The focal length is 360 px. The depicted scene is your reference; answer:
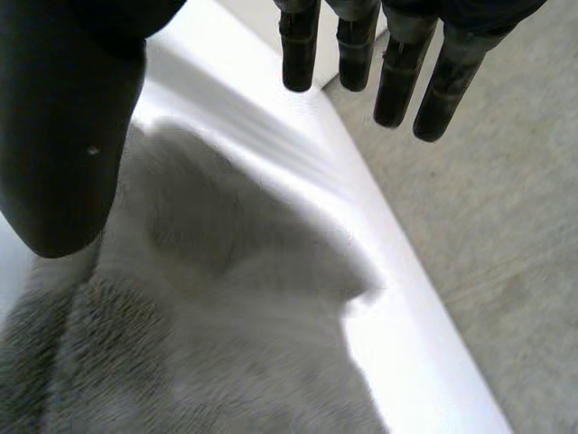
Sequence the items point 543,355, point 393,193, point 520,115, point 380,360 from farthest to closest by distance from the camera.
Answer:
point 393,193, point 520,115, point 543,355, point 380,360

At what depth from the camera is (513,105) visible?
594 millimetres

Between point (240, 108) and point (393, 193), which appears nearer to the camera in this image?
point (240, 108)

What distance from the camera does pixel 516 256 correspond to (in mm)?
541

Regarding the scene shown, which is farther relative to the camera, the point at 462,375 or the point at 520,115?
the point at 520,115

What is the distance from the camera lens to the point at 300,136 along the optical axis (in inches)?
21.90

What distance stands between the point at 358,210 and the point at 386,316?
0.189 metres

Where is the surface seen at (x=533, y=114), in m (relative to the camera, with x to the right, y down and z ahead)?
(0.401, -0.161, 0.571)

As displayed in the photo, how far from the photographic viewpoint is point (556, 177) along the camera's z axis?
530 millimetres

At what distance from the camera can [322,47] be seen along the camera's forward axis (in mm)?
783

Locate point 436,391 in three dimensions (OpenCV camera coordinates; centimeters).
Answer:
(17.2, 20.2, 40.3)

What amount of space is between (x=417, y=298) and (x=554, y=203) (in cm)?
24.8

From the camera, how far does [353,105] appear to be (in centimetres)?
81.7

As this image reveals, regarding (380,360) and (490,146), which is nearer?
(380,360)

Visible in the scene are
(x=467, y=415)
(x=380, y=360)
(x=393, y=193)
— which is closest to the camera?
(x=380, y=360)

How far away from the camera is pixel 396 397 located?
13.39 inches

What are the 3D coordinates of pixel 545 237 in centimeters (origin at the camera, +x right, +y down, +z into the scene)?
(38.6, 3.5, 52.2)

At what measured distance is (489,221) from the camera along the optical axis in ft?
1.891

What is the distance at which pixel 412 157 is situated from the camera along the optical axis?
692mm

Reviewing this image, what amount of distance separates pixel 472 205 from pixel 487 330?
0.201 meters

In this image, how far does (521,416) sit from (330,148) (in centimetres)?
49.0

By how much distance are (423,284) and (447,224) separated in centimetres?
11.8

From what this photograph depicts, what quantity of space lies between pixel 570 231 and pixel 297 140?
414 millimetres
